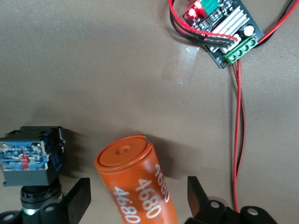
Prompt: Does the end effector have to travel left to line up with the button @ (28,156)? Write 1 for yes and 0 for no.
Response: 1

